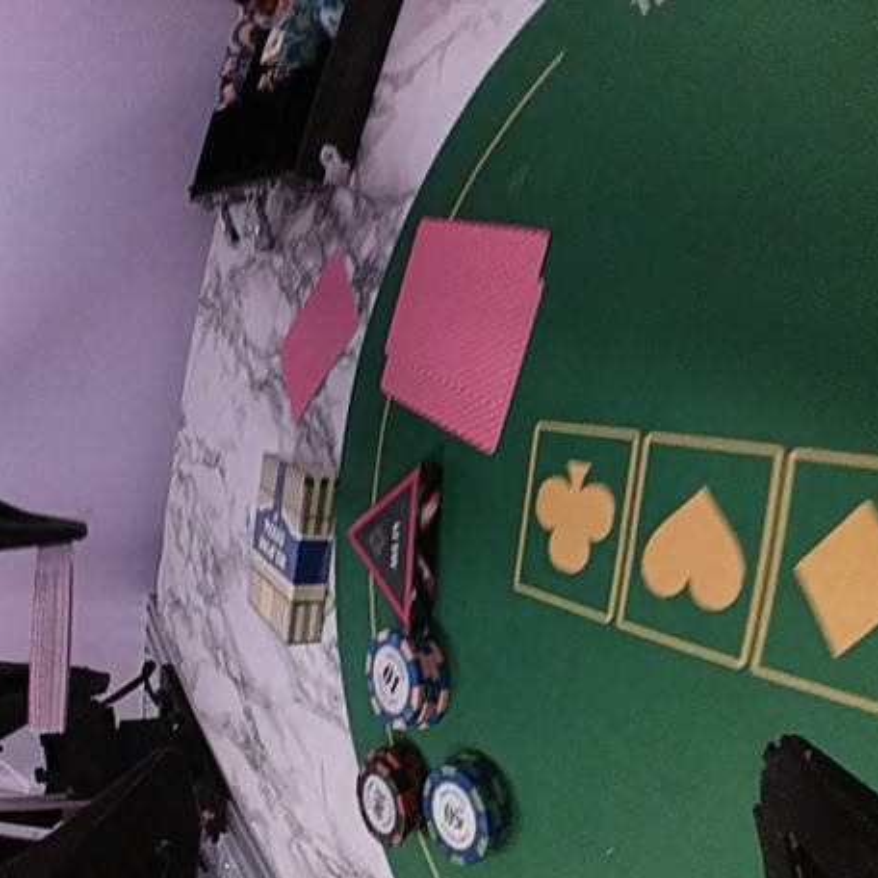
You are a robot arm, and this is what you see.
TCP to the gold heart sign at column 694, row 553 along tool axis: 78mm
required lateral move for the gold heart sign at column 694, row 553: Right
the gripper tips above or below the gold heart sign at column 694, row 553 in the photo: Below
